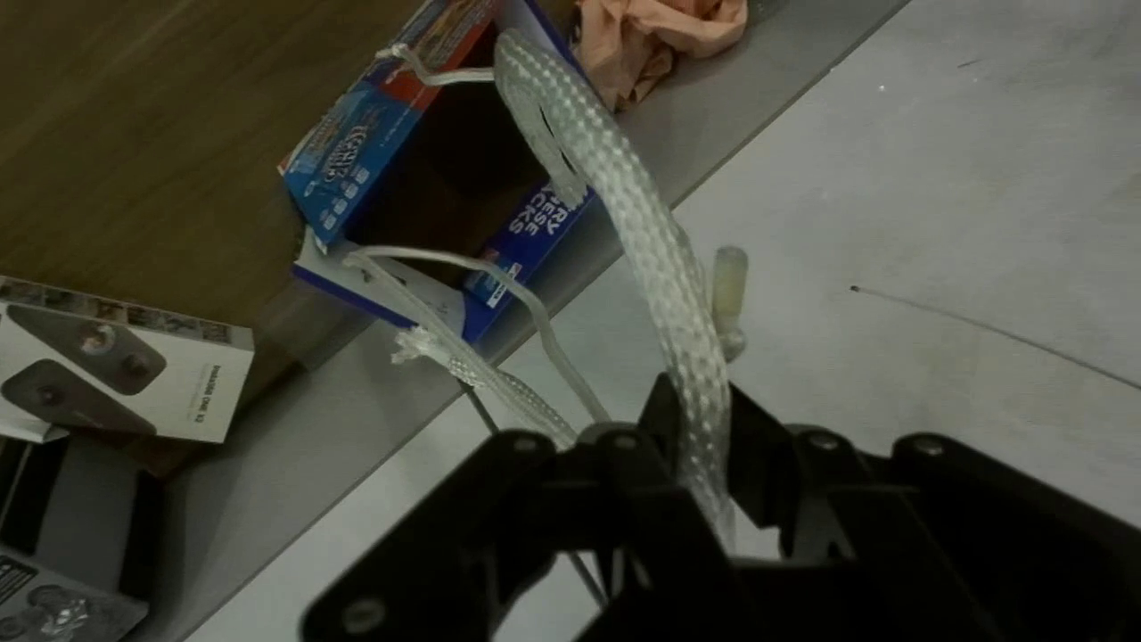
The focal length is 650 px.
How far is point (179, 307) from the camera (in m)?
0.674
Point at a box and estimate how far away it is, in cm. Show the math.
Position in the image: (112, 364)
Endpoints: (103, 429), (128, 304)
Span in the image = sqrt((128 - 103)^2 + (429 - 304)^2) = 127 px
Physical span: about 12.2 cm
Depth = focal length * physical span / span in the image = 650 * 12.2 / 127 = 62.4 cm
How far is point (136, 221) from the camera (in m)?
0.626
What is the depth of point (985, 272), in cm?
39.4
